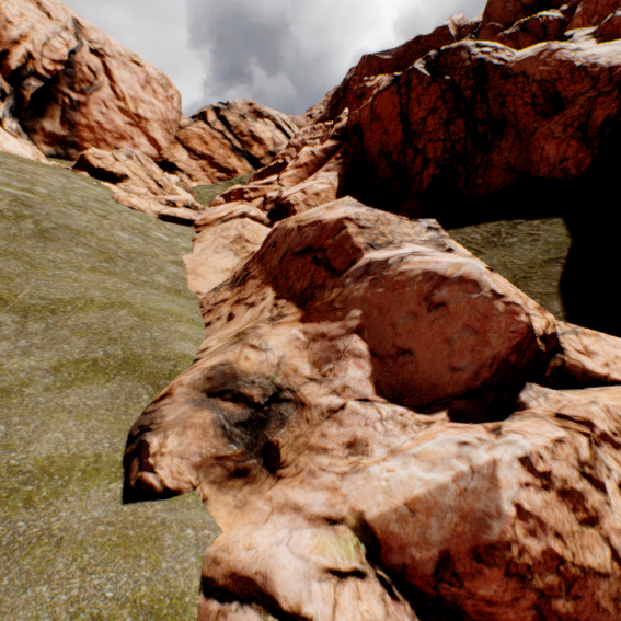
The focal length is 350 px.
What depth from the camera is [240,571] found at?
5.71m

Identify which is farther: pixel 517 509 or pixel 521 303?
pixel 521 303

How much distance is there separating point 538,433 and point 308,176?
2864 centimetres

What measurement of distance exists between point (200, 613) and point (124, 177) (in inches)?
1260

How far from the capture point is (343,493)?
22.0ft

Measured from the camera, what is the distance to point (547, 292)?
15714mm

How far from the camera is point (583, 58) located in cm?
2234

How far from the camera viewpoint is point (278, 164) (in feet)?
111

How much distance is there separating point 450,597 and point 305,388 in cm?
478

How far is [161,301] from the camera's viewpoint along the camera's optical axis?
13418mm

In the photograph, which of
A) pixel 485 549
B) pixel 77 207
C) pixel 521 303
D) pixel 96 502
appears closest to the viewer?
pixel 485 549

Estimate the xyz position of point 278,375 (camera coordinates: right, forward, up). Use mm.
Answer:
(-851, 9377, -1708)

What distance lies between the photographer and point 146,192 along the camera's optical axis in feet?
93.6

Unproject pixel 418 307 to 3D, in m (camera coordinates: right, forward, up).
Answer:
(2.69, 8.73, 0.10)

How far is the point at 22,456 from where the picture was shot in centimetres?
684

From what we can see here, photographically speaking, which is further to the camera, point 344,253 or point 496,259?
point 496,259

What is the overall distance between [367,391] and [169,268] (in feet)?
40.4

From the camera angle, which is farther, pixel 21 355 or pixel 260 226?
pixel 260 226

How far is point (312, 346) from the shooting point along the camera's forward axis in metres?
9.81

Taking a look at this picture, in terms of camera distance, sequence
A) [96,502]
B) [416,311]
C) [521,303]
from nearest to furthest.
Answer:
[96,502], [521,303], [416,311]

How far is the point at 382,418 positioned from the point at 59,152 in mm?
43783

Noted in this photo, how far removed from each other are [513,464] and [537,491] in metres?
0.51

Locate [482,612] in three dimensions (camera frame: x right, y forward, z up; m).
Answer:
(2.63, 5.50, -4.63)
